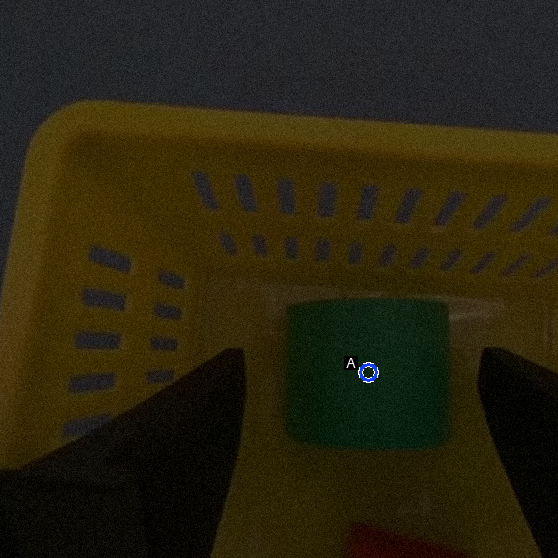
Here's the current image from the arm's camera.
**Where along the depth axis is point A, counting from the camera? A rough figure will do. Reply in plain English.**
Looking through the camera, point A is about 10 centimeters away.

